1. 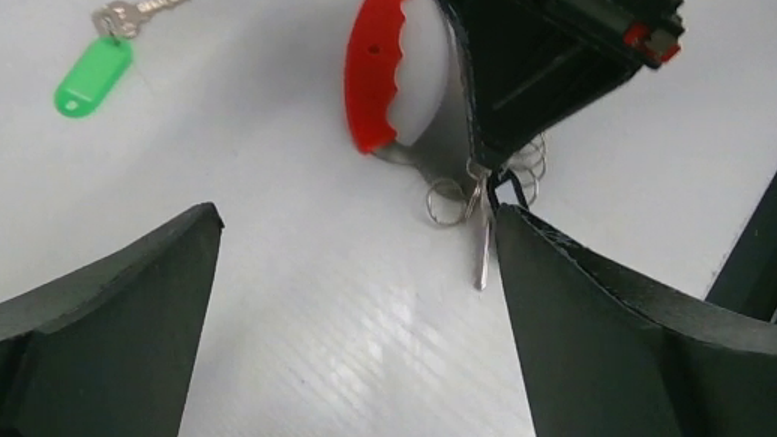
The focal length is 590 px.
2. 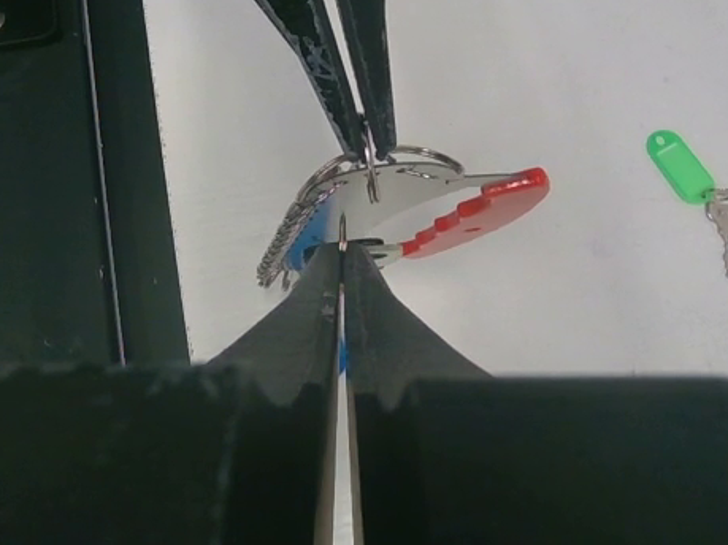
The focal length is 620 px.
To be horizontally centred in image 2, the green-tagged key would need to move left.
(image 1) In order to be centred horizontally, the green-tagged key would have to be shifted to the right.
